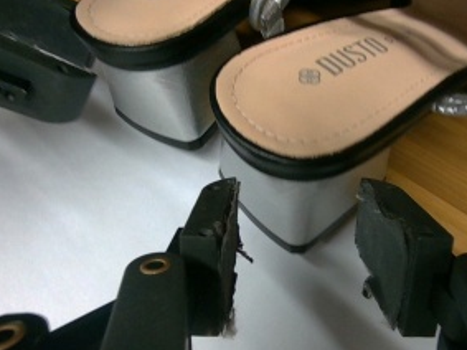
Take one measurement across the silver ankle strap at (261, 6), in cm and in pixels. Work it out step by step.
Actual size ≈ 1.2 cm
Edges: (250, 4), (281, 12)
Size in pixels = √((281 − 250)² + (12 − 4)²) = 32 px
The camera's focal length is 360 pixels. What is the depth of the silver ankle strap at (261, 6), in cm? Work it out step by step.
Depth = focal length × actual size ÷ size in pixels = 360 × 1.2 ÷ 32 = 13.5 cm
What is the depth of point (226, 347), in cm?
13.2
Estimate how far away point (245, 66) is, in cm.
11.1
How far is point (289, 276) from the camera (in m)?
0.142
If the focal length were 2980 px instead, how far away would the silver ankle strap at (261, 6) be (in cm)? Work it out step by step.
Depth = focal length × actual size ÷ size in pixels = 2980 × 1.2 ÷ 32 = 111.8 cm
